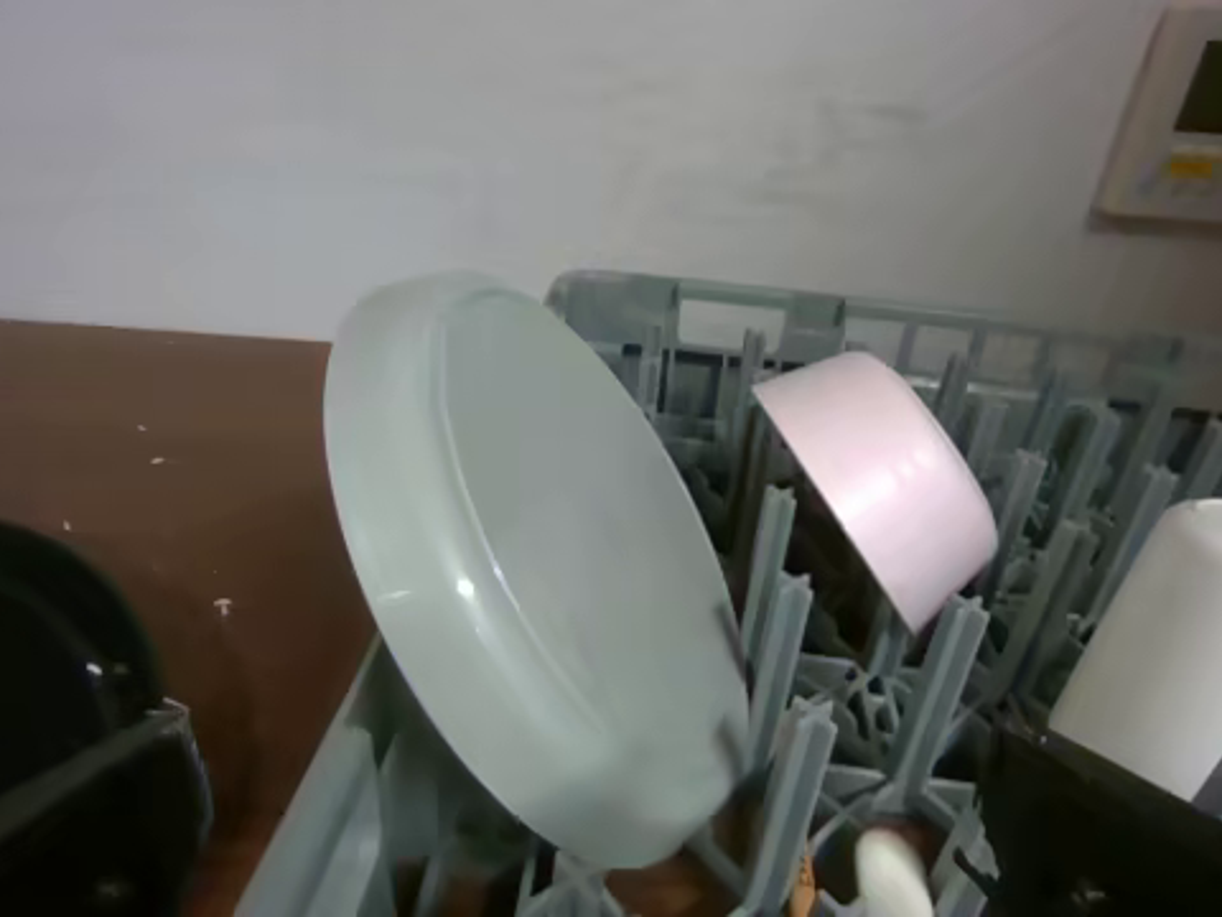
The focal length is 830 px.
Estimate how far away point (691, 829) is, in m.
0.209
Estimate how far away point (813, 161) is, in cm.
55.5
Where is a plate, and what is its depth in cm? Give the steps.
Pixel: (535, 561)
Opposite edges: (401, 283), (671, 851)
Size in the image = sqrt((671 - 401)^2 + (851 - 283)^2) = 629 px
Actual size ≈ 15.9 cm
Depth = focal length * actual size / size in the image = 830 * 15.9 / 629 = 21.0 cm
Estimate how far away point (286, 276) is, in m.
0.600
